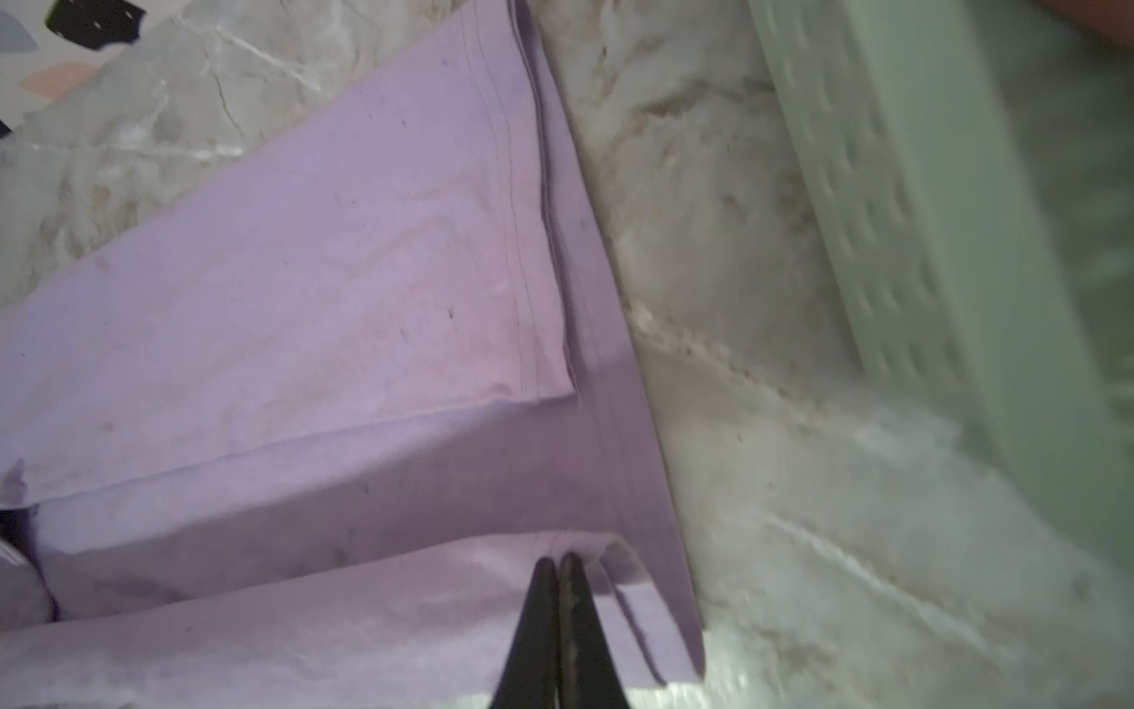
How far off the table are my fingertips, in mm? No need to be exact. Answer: 54
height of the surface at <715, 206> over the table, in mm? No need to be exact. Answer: 0
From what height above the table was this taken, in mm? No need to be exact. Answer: 143
